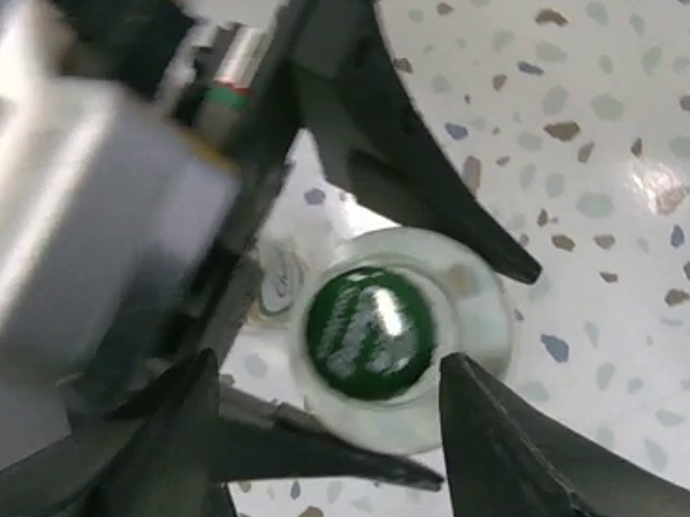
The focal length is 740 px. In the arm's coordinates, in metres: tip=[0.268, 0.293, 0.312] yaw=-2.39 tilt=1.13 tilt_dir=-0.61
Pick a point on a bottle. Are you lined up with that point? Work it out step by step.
Bottle: at (404, 296)
Where the gripper would land if lowered straight down: (332, 368)
Gap right in the image: about 0.015 m
Gap up in the image: about 0.015 m
Image right, in the arm's axes = (cos(yaw), sin(yaw)) = (cos(-2.39), sin(-2.39)) = (-0.731, -0.683)
Image up, in the arm's axes = (-sin(yaw), cos(yaw)) = (0.683, -0.731)
Move = gap right * image right + gap up * image up = 0.015 * (-0.731, -0.683) + 0.015 * (0.683, -0.731) = (-0.001, -0.021) m
Goal = tip + move = (0.268, 0.293) + (-0.001, -0.021) = (0.267, 0.272) m
Length of the move = sqrt((-0.001)^2 + (-0.021)^2) = 0.021 m
Lined up (within 0.02 m)? 0.021 >= 0.02, so no
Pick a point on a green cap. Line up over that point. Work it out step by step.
Green cap: at (370, 323)
Where the gripper would land if lowered straight down: (332, 368)
Gap right in the image: about 0.009 m
Gap up in the image: about 0.009 m
Image right, in the arm's axes = (cos(yaw), sin(yaw)) = (cos(-2.39), sin(-2.39)) = (-0.731, -0.683)
Image up, in the arm's axes = (-sin(yaw), cos(yaw)) = (0.683, -0.731)
Move = gap right * image right + gap up * image up = 0.009 * (-0.731, -0.683) + 0.009 * (0.683, -0.731) = (0.000, -0.013) m
Goal = tip + move = (0.268, 0.293) + (0.000, -0.013) = (0.268, 0.280) m
Length of the move = sqrt(0.000^2 + (-0.013)^2) = 0.013 m
Lined up to begin with (within 0.02 m)? 0.013 < 0.02, so yes
